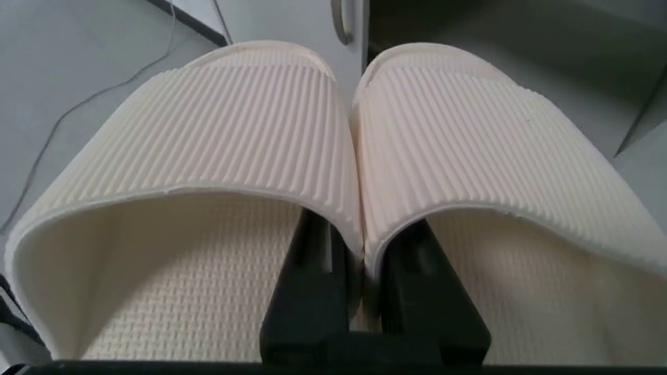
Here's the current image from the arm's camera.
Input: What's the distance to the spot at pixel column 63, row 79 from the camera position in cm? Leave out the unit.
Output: 143
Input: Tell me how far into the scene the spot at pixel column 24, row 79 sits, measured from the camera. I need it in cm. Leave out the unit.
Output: 146
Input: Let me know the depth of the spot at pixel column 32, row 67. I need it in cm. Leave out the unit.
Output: 148
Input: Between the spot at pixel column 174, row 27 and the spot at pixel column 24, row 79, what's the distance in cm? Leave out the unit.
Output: 67
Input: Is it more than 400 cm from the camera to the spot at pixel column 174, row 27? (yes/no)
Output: No
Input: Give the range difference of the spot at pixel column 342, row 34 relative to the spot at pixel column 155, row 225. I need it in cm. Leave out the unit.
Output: 26
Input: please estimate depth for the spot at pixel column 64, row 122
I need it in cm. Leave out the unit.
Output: 134
